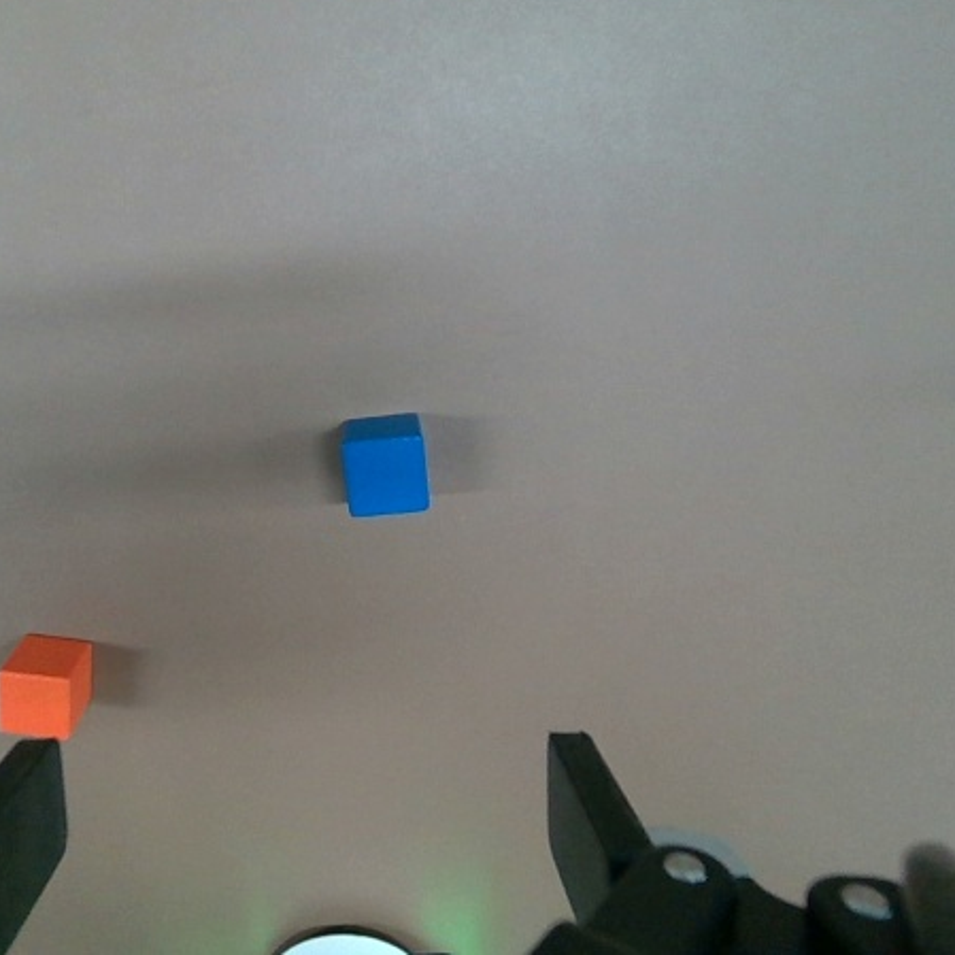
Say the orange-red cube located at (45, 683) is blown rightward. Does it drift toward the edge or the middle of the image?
The middle
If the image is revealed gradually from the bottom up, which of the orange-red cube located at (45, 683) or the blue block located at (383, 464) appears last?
The blue block
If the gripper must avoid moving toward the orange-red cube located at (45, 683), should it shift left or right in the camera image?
Right
